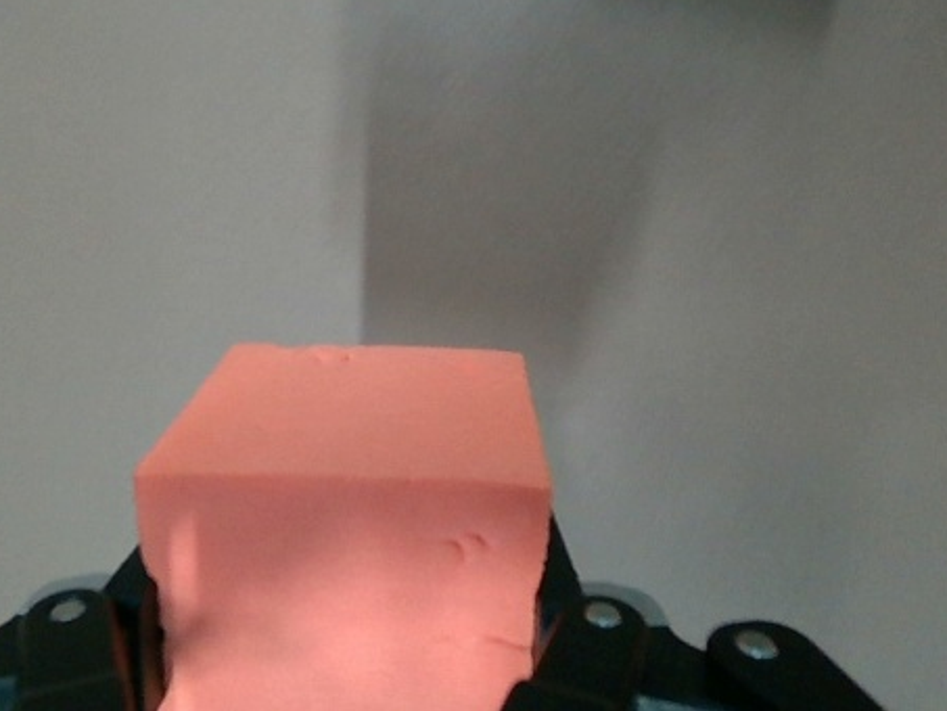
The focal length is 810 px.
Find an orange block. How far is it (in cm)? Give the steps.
Pixel: (343, 505)
Opposite edges: (143, 545), (544, 545)
Size in the image = 544 - 143 = 401 px
Physical size ≈ 6.1 cm
Depth = focal length * physical size / size in the image = 810 * 6.1 / 401 = 12.3 cm
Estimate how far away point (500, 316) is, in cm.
23.7
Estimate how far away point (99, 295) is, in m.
0.256
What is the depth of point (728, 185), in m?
0.220
